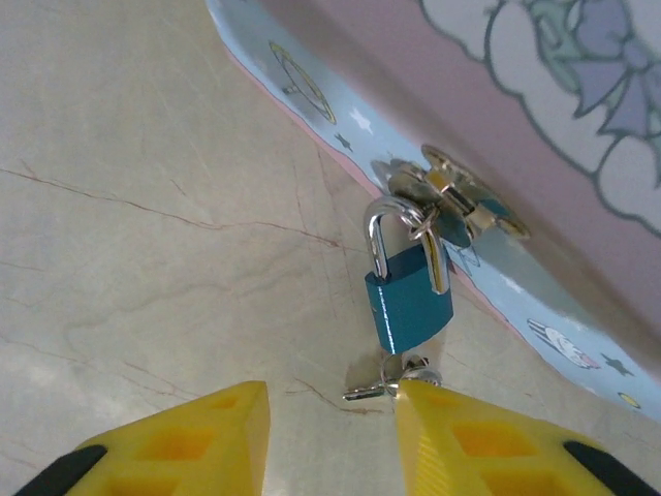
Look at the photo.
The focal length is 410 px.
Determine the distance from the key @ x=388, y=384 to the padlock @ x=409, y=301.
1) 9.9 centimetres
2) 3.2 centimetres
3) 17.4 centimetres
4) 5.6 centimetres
2) 3.2 centimetres
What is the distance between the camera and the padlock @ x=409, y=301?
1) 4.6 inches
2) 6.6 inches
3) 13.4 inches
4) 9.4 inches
1) 4.6 inches
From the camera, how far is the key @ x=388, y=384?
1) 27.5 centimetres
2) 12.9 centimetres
2) 12.9 centimetres
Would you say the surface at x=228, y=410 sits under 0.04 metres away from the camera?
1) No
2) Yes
1) No
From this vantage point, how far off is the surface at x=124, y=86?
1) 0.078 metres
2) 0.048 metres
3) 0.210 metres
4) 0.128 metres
4) 0.128 metres
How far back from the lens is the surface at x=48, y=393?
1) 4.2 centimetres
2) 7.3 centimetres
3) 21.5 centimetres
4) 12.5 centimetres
4) 12.5 centimetres
